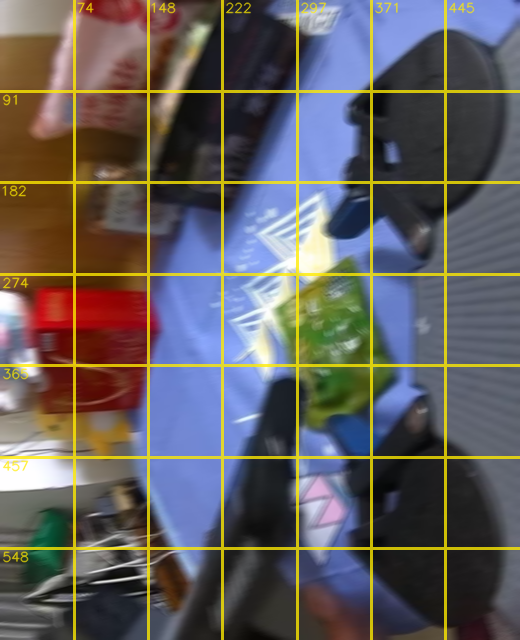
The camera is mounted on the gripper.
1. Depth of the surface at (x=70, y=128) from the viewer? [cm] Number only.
27.7
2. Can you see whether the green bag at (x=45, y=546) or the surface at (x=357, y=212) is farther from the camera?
green bag at (x=45, y=546)
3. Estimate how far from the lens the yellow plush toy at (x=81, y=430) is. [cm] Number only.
50.5
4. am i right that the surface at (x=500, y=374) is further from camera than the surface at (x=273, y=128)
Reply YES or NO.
NO
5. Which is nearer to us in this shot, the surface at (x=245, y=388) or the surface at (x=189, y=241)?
surface at (x=245, y=388)
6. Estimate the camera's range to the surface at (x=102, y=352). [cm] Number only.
42.2
